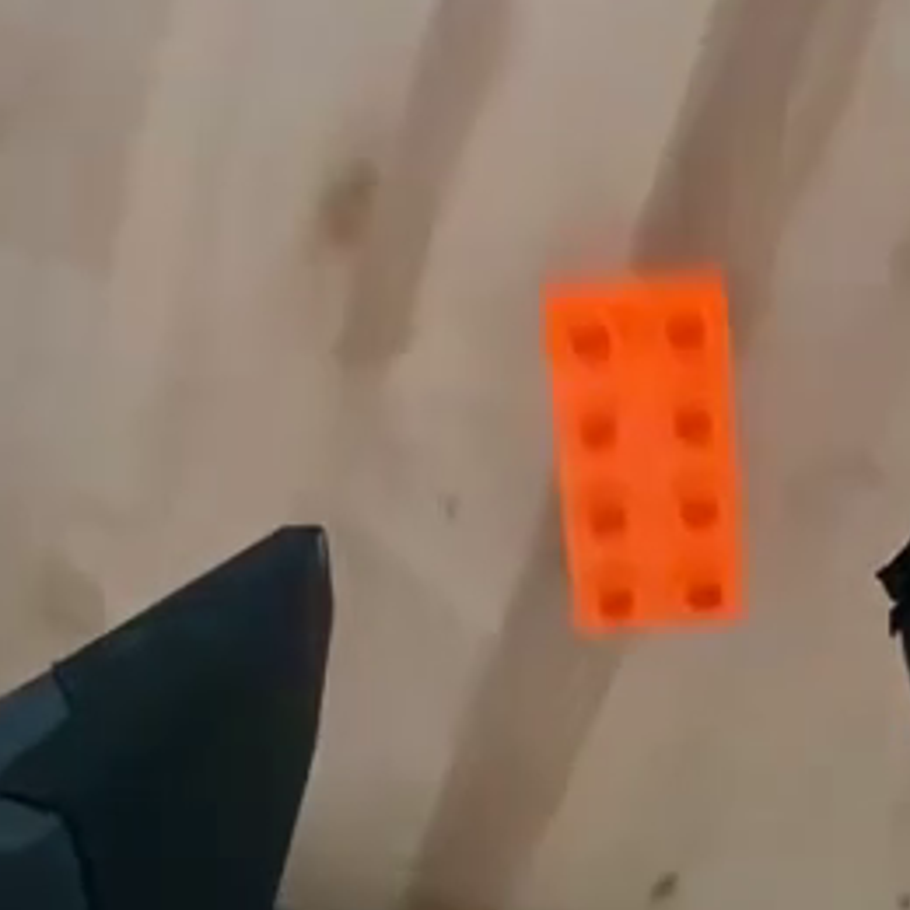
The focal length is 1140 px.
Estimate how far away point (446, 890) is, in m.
0.260
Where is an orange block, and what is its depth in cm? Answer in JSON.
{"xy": [642, 327], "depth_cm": 20.5}
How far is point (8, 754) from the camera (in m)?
0.063
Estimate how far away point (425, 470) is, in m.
0.233
